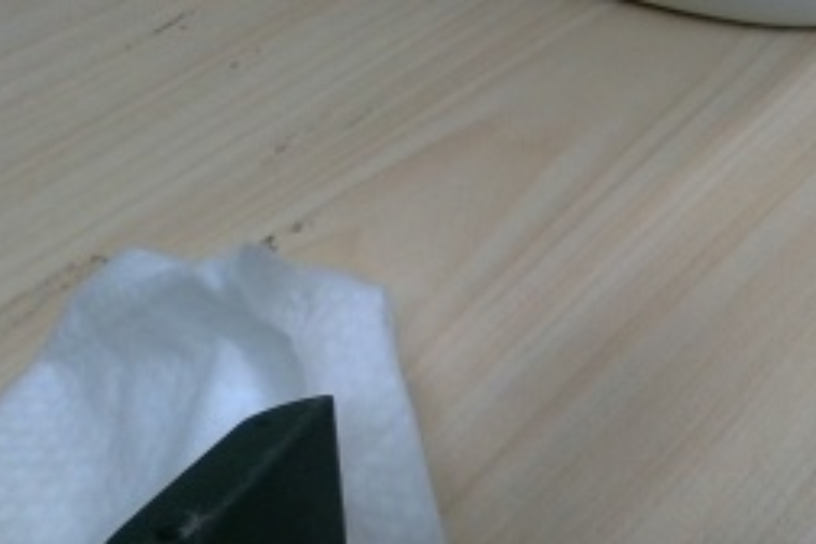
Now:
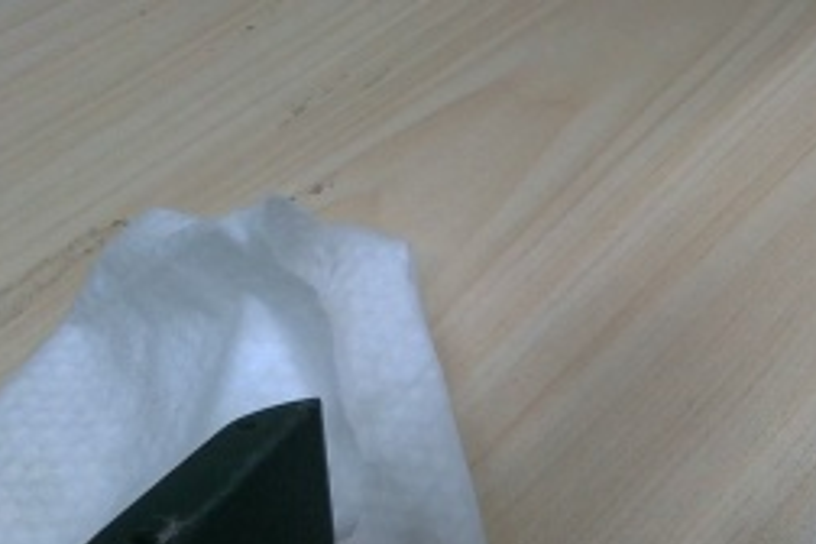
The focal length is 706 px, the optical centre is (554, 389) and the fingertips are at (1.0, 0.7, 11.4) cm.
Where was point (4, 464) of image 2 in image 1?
out of view
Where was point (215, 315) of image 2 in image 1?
[189, 358]
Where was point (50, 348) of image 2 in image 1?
[22, 385]
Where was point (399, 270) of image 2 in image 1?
[374, 315]
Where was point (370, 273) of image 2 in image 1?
[345, 318]
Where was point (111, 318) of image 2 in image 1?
[85, 358]
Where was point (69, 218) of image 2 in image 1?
[48, 253]
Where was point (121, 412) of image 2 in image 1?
[93, 452]
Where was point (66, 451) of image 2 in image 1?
[35, 492]
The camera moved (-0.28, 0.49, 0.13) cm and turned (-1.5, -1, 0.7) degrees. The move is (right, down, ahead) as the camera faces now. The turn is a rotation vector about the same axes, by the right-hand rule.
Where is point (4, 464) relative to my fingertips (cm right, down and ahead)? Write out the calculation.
Same point in image 1: out of view, so can't triangulate
Depth by eye ~ 12.3 cm
Right of the camera = (x - centre x) * depth / focal length = (4 - 554) * 12.3 / 706 = -9.6 cm
Down from the camera = (y - centre y) * depth / focal length = (464 - 389) * 12.3 / 706 = 1.3 cm
Offset = (right, down, depth) - fingertips = (-9.6, 1.3, 12.3) - (1.0, 0.7, 11.4) = (-10.6, 0.6, 0.9) cm
If I closed now, would that point be between the fingertips? no
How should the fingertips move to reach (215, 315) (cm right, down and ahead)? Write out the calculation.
Same point in image 1: (189, 358)
Lens distortion: small
Without the rotation = (189, 358) rotated by (1.5, 1, -0.7) degrees = (204, 344)
Parallax in y = 344 - 315 = 29 px
Pixels from centre = 344 - 389 = -45 px
Depth = (focal length * move down - pixels from centre * move ahead) / parallax = (706 * 0.49 - (-45) * 0.13) / 29 = (345.94 - (-5.85)) / 29 = 351.79 / 29 = 12.1 cm
Right of the camera = (x - centre x) * depth / focal length = (215 - 554) * 12.1 / 706 = -5.8 cm
Down from the camera = (y - centre y) * depth / focal length = (315 - 389) * 12.1 / 706 = -1.3 cm
Offset = (right, down, depth) - fingertips = (-5.8, -1.3, 12.1) - (1.0, 0.7, 11.4) = (-6.8, -2.0, 0.7) cm
If I closed now, would that point be between the fingertips? no
